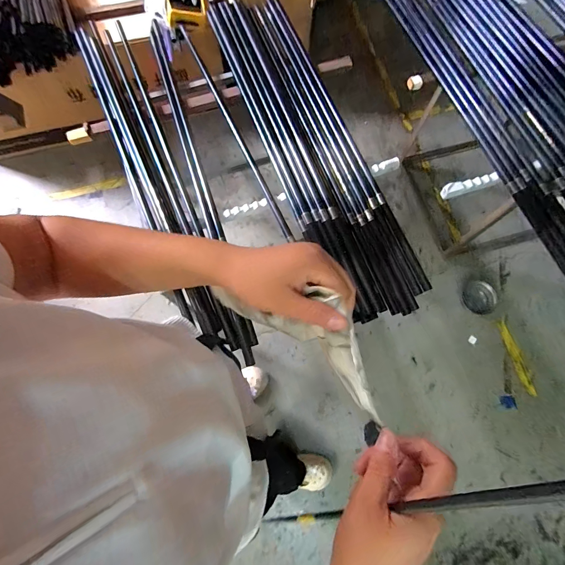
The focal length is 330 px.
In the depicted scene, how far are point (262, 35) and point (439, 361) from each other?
1.33m

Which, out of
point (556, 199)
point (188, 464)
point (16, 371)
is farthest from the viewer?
point (556, 199)

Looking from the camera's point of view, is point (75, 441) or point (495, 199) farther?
point (495, 199)

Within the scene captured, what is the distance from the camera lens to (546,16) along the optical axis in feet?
3.64

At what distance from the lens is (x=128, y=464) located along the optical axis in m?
0.21

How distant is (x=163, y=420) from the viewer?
0.26m

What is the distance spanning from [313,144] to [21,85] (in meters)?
1.11

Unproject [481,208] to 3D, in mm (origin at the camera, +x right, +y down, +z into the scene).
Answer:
(890, -331, 1462)

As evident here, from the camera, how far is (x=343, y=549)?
22.9cm

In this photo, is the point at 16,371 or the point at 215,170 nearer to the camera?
the point at 16,371

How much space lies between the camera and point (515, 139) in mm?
946

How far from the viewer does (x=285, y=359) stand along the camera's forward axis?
1.35m

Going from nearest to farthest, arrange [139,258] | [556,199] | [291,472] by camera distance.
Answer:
[139,258] < [556,199] < [291,472]

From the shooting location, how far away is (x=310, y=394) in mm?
1265

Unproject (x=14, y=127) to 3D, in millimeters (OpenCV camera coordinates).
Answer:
(-1117, -645, 1361)

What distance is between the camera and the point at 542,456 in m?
1.18

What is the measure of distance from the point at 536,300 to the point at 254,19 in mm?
1535

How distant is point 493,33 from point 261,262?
1.28m

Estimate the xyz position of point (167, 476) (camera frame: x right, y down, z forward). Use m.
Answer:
(-0.083, 0.140, 0.236)

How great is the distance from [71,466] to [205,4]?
1.56 metres

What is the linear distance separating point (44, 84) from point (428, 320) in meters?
1.73

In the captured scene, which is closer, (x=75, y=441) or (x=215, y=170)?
(x=75, y=441)

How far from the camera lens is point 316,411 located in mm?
1237
